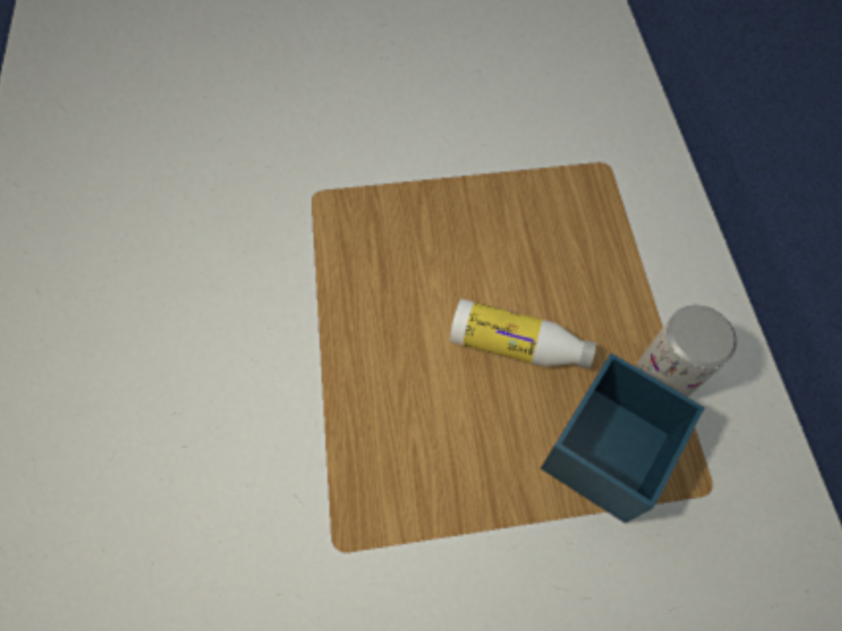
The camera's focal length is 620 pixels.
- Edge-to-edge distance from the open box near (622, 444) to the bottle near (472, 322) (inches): 0.5 inches
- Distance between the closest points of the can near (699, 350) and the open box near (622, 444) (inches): 0.7 inches
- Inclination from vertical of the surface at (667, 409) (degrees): 0°
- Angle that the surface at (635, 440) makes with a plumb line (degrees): 90°
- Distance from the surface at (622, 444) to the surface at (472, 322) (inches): 8.1 inches
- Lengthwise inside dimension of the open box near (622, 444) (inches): 4.0 inches
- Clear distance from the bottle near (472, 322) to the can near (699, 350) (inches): 2.0 inches
